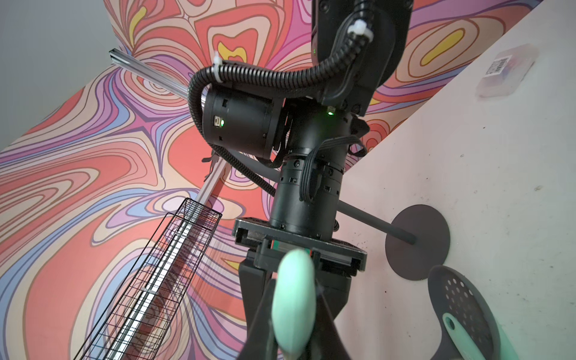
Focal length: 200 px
Depth of the surface at (431, 218) from the viewer?
A: 831 millimeters
B: 380 millimeters
C: 257 millimeters
D: 562 millimeters
B
How far is the surface at (378, 337) from me, looking through this camera?
A: 393 millimeters
B: 273 millimeters
A
Length of the straight line joining the surface at (520, 281) and the surface at (444, 221)?
A: 55 millimeters
B: 120 millimeters
B
At what distance from the camera does the surface at (236, 317) appear?
A: 1068 millimeters
B: 282 millimeters
C: 549 millimeters
D: 145 millimeters
C
Does the surface at (204, 88) fall at a range of less than 100 millimeters from the camera?
A: Yes
B: No
B
Which object, the surface at (444, 221) or the surface at (520, 281), has more distance to the camera?
A: the surface at (520, 281)
B: the surface at (444, 221)
B
What's the distance to the surface at (316, 90) from the camera position?
A: 146 millimeters
B: 240 millimeters
A
